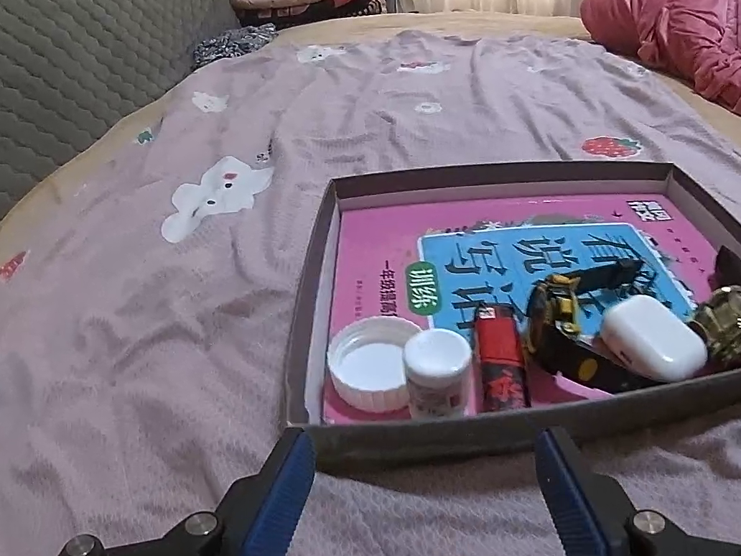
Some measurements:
> If the white cap seen at (367, 364) were pushed toward the right edge of the photo, would it get horizontally farther from the red lighter?
(A) yes
(B) no
B
> If the image centre were the origin and the x-axis pointed right, would the red lighter's x value be negative or positive?
(A) negative
(B) positive
B
